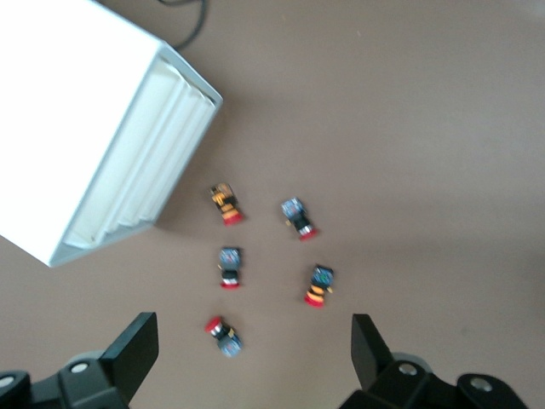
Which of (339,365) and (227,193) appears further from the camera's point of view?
(339,365)

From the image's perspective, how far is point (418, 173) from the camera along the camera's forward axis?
0.617 metres

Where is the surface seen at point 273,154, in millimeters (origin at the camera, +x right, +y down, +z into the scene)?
(-3, -102, 629)

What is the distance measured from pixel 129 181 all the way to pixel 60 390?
15.44 inches

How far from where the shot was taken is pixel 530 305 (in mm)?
635

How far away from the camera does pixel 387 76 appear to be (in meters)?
0.600

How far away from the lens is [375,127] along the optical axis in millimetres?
612

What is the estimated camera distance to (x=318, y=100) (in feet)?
2.007

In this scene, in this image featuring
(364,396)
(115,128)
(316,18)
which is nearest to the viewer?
(364,396)

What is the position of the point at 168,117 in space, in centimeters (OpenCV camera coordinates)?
(-15.0, -12.8, 46.1)

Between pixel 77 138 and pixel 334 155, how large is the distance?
1.385 feet

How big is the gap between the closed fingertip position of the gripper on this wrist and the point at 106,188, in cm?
32.9

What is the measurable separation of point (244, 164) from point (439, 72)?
1.295 feet

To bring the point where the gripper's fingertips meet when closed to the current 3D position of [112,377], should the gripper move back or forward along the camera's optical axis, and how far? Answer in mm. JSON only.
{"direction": "back", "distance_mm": 51}

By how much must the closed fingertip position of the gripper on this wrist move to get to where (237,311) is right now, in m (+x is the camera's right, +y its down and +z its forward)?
(-0.067, 0.148, 0.507)

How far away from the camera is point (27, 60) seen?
1.152 feet

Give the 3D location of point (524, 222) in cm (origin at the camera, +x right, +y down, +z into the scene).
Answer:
(47.1, 2.8, 61.7)

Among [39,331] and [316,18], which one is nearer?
[316,18]

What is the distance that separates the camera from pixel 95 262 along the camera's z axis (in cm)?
67.7

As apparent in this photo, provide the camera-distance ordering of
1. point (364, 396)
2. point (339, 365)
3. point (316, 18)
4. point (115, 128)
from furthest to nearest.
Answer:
1. point (339, 365)
2. point (316, 18)
3. point (115, 128)
4. point (364, 396)

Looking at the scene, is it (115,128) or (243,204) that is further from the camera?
(243,204)

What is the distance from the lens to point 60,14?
34.3cm

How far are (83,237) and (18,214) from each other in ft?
0.242

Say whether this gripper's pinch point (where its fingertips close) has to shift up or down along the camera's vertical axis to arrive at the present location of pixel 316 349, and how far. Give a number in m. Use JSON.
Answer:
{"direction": "down", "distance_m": 0.227}

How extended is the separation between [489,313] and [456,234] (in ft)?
0.569

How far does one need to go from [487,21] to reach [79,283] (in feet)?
3.050

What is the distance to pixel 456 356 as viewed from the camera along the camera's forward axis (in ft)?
2.154
